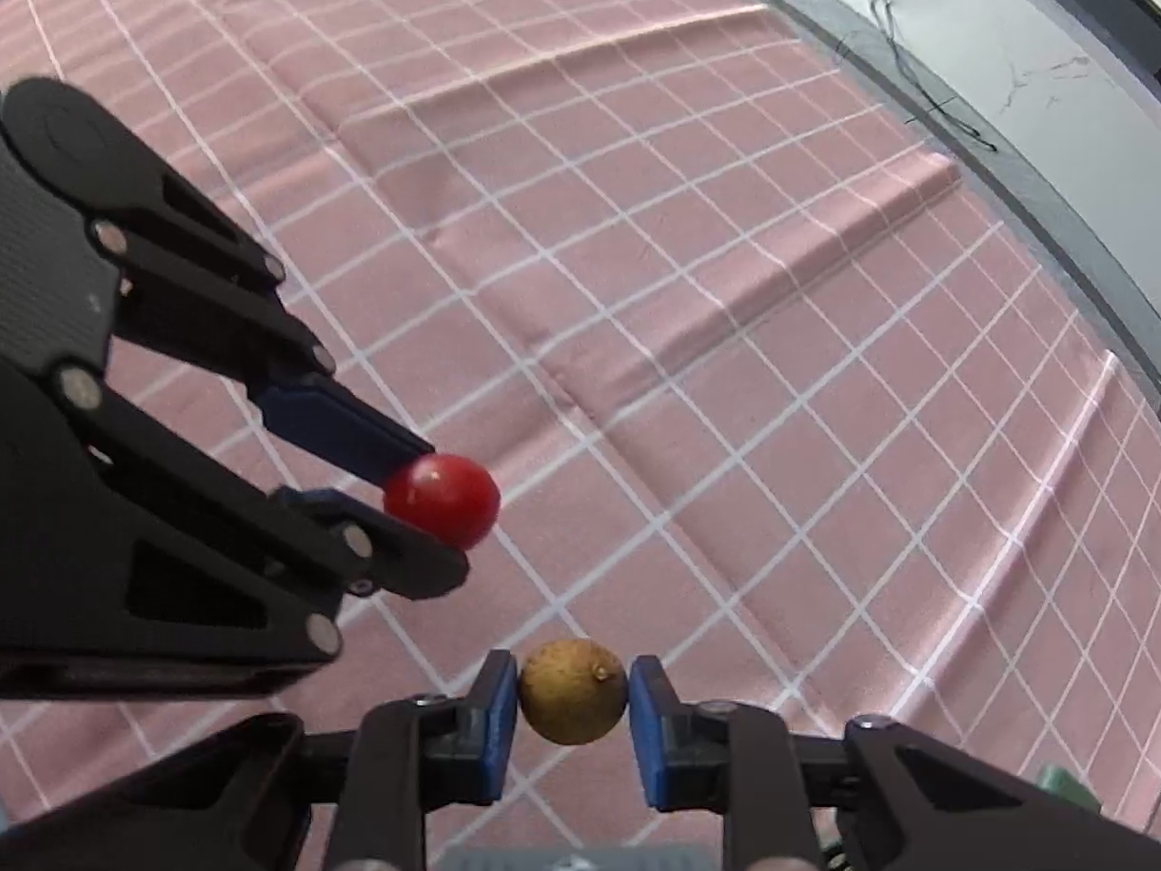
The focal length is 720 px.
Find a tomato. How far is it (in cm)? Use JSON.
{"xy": [445, 495], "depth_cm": 16.8}
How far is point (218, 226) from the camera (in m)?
0.139
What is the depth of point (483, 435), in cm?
25.1
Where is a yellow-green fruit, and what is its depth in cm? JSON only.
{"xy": [573, 693], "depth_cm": 13.2}
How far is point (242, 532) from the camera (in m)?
0.105
